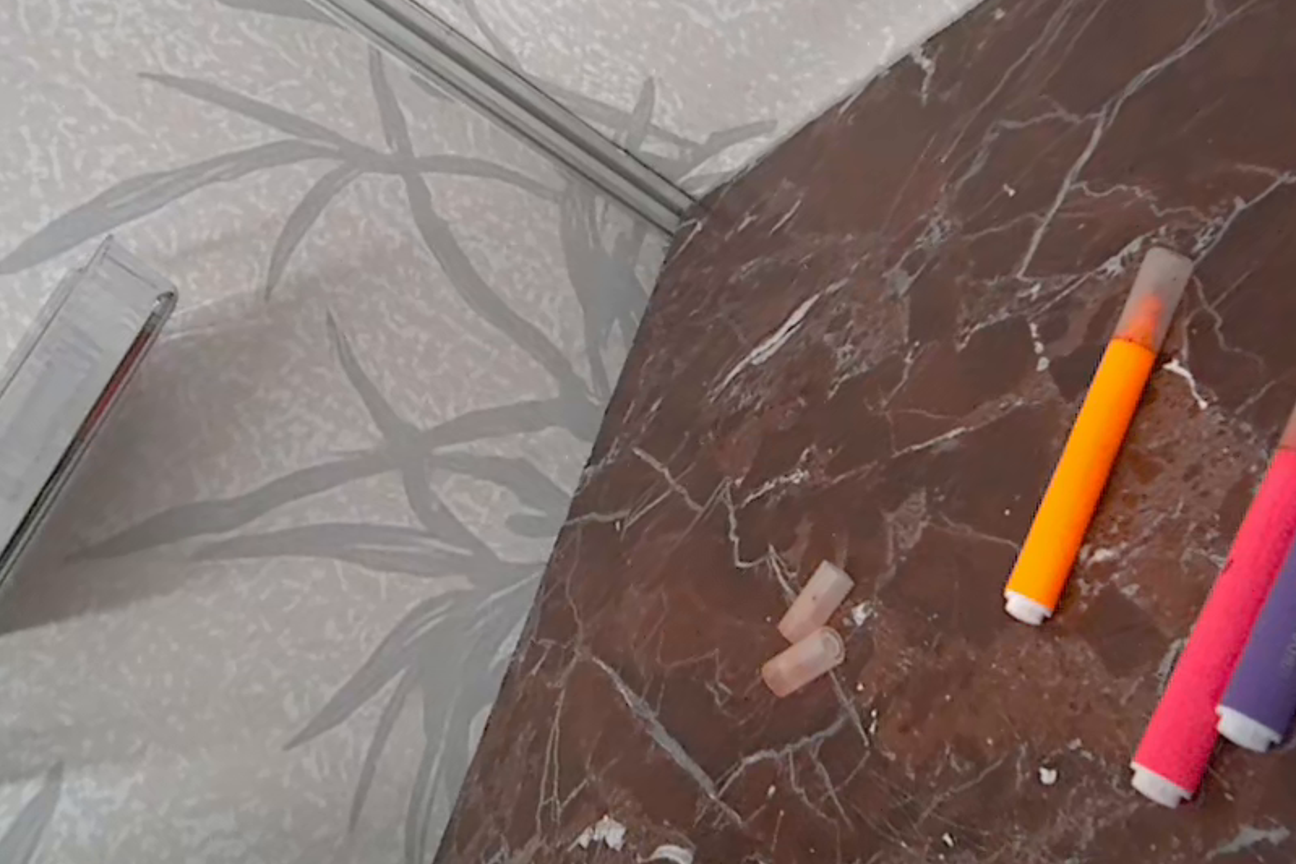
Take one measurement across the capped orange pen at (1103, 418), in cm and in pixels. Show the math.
Actual span ≈ 13.5 cm
Edge pixels: (1022, 619), (1171, 251)
Span in pixels = √((1171 - 1022)² + (619 - 251)²) = 397 px
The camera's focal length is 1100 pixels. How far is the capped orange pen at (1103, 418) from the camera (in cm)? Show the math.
Depth = focal length × actual span / span in pixels = 1100 × 13.5 / 397 = 37.4 cm
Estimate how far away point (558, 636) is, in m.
0.735
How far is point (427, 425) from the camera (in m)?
0.870
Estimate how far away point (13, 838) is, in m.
0.708
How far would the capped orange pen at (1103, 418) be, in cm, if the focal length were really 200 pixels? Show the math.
Depth = focal length × actual span / span in pixels = 200 × 13.5 / 397 = 6.8 cm
